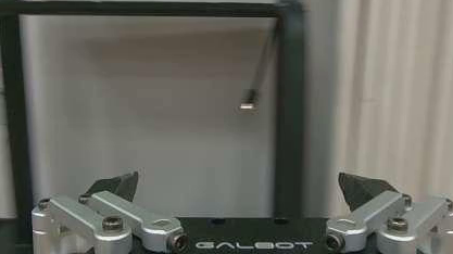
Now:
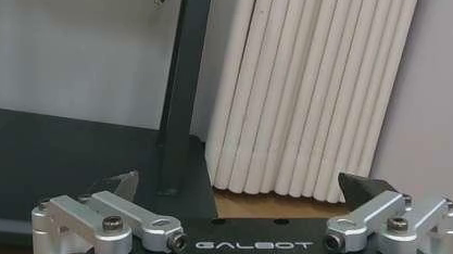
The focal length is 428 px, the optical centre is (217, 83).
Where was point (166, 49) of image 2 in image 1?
[264, 143]
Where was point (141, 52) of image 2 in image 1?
[238, 150]
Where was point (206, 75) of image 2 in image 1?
[312, 166]
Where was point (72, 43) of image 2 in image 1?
[166, 150]
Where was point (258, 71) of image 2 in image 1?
[372, 166]
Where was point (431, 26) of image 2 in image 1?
out of view
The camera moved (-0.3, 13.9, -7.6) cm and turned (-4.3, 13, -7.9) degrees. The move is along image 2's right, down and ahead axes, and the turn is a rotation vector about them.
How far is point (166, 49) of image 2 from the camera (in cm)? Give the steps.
Same point in image 1: (264, 143)
Lens distortion: small
With the camera's turn undone = (264, 143) rotated by (4.3, -13, 7.9) degrees = (160, 110)
Shift in y = 110 - 49 = 61 px
Pixels from centre = 110 - 83 = 27 px
Depth = (focal length * move down - pixels from centre * move ahead) / shift = (428 * 13.9 - 27 * (-7.6)) / 61 = (5949.2 - (-205.2)) / 61 = 6154.4 / 61 = 100.9 cm
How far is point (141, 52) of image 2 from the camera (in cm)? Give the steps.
Same point in image 1: (238, 150)
Lens distortion: small
With the camera's turn undone = (238, 150) rotated by (4.3, -13, 7.9) degrees = (133, 114)
Shift in y = 114 - 52 = 62 px
Pixels from centre = 114 - 83 = 31 px
Depth = (focal length * move down - pixels from centre * move ahead) / shift = (428 * 13.9 - 31 * (-7.6)) / 62 = (5949.2 - (-235.6)) / 62 = 6184.8 / 62 = 99.8 cm
